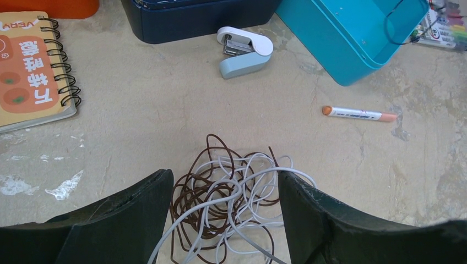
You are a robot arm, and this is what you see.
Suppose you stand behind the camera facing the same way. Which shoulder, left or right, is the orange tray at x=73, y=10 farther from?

right

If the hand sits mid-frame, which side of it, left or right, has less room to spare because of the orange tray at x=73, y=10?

left

